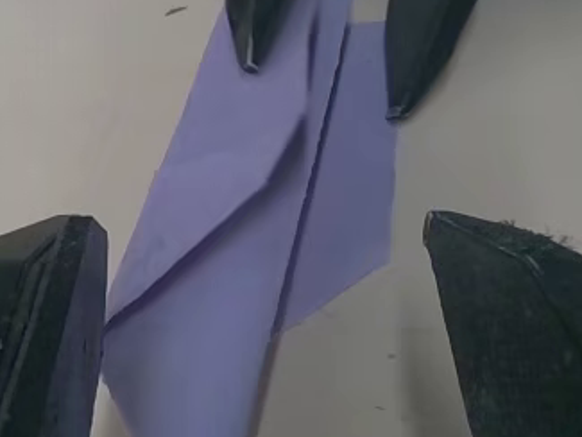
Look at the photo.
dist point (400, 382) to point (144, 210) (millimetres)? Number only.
73
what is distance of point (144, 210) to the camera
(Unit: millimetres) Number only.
174
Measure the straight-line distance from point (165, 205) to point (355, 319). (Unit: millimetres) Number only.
54
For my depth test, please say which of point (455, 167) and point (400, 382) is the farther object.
point (455, 167)
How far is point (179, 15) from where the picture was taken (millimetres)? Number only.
222
